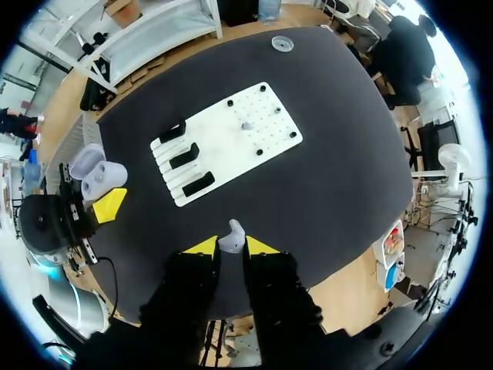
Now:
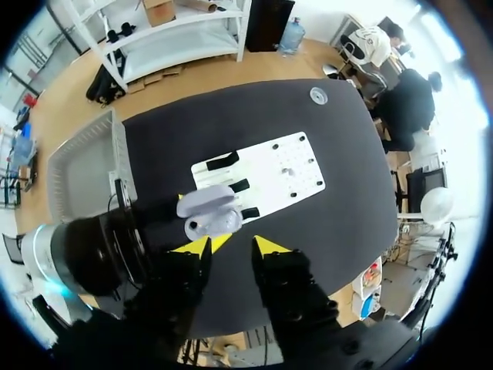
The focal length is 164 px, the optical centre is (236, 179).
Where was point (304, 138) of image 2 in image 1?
[266, 87]
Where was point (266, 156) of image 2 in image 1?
[221, 116]
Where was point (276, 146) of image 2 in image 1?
[231, 102]
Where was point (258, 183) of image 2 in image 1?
[215, 145]
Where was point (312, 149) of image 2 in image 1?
[278, 97]
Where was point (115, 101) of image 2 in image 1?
[108, 105]
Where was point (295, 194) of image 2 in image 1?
[261, 151]
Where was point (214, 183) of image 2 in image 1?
[172, 154]
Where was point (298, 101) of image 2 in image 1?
[259, 53]
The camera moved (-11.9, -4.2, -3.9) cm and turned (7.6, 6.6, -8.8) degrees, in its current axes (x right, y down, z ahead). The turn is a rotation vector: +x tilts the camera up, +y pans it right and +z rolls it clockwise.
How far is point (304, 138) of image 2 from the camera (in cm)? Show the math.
In image 1: (266, 87)
Lens distortion: too large to triangulate
Depth: about 38.0 cm
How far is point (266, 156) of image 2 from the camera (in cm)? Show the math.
In image 1: (221, 116)
Lens distortion: small
With the camera's turn undone = (221, 116) rotated by (-7.6, -6.6, 8.8) degrees = (211, 136)
Disparity in x = 211 - 266 = -55 px
Pixels from centre = 211 - 236 = -25 px
Depth = (focal length * move right - pixels from centre * move ahead) / disparity = (164 * (-11.9) - (-25) * (-3.9)) / (-55) = (-1951.6 - 97.5) / (-55) = -2049.1 / (-55) = 37.3 cm
